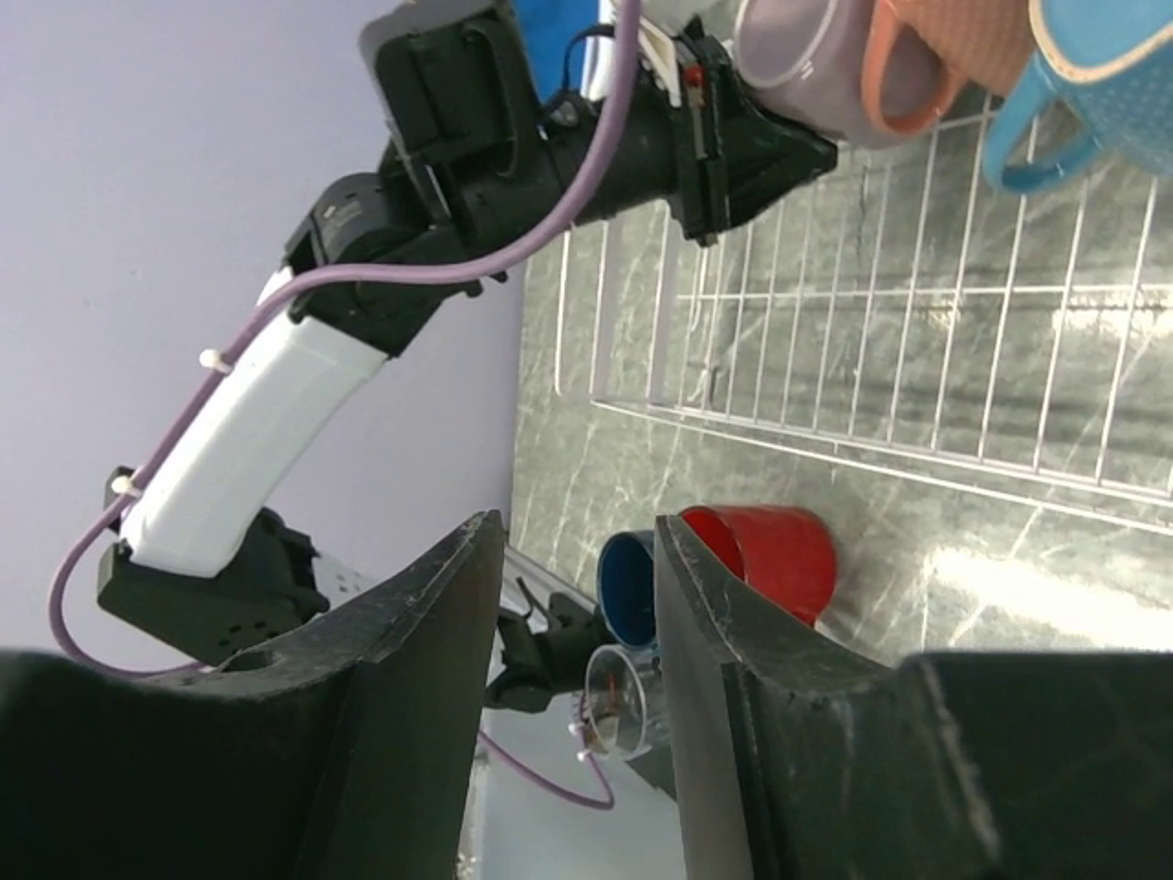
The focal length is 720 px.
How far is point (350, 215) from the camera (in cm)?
33.5
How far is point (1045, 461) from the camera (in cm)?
36.6
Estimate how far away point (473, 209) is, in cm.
32.4
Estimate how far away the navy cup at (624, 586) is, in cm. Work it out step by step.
Physical size ~ 8.5 cm
Edges: (624, 532), (626, 646)
Size in pixels = sqrt((626 - 624)**2 + (646 - 532)**2) = 114 px
Depth = focal length * physical size / size in pixels = 720 * 8.5 / 114 = 53.7 cm
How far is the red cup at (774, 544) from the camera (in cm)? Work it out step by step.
Physical size ~ 9.4 cm
Edges: (719, 506), (833, 586)
Size in pixels = sqrt((833 - 719)**2 + (586 - 506)**2) = 139 px
Depth = focal length * physical size / size in pixels = 720 * 9.4 / 139 = 48.7 cm
